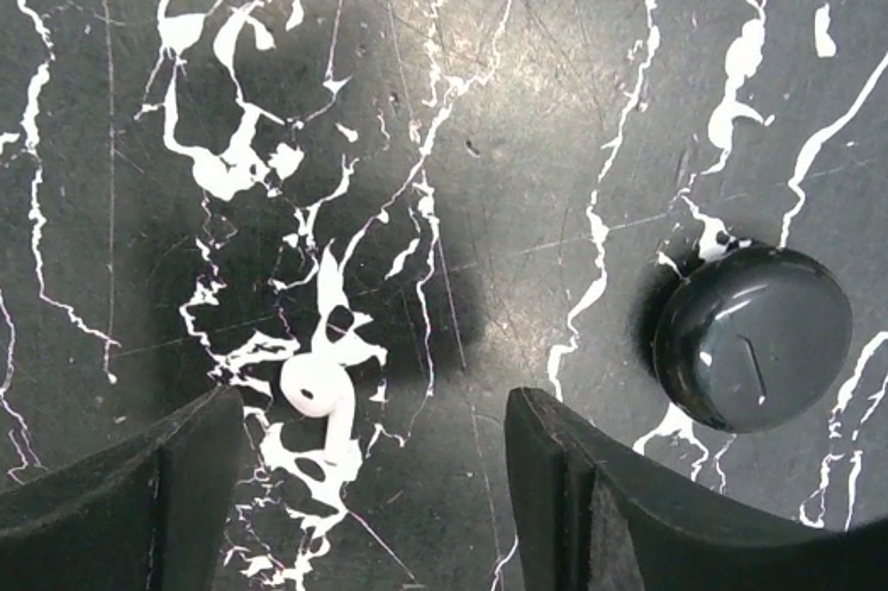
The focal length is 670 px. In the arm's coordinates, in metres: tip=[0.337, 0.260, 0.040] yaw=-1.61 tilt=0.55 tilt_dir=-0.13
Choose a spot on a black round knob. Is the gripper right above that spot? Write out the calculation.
Black round knob: pixel (751, 336)
Spot straight below the gripper: (370, 359)
Offset right in the picture ≈ 0.091 m
Offset up in the picture ≈ 0.011 m
Picture right, in the arm's axes = (cos(yaw), sin(yaw)) = (cos(-1.61), sin(-1.61)) = (-0.039, -0.999)
Picture up, in the arm's axes = (-sin(yaw), cos(yaw)) = (0.999, -0.039)
Move = offset right × picture right + offset up × picture up = 0.091 × (-0.039, -0.999) + 0.011 × (0.999, -0.039) = (0.007, -0.091) m
Target = tip + move = (0.337, 0.260) + (0.007, -0.091) = (0.344, 0.169) m
Distance to move = √(0.007² + (-0.091)²) = 0.091 m
Lined up (within 0.02 m)? 0.091 ≥ 0.02, so no
